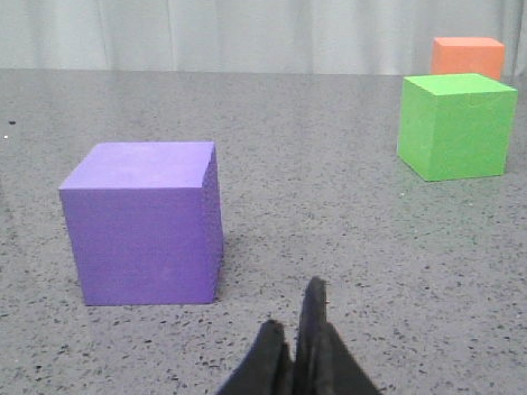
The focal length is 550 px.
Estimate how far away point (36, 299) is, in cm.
26.3
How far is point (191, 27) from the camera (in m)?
0.713
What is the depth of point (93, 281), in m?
0.250
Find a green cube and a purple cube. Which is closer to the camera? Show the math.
Green cube: pixel (455, 116), depth ~ 37.4 cm
Purple cube: pixel (139, 200), depth ~ 23.3 cm
Comparison: 23.3 < 37.4
Answer: purple cube
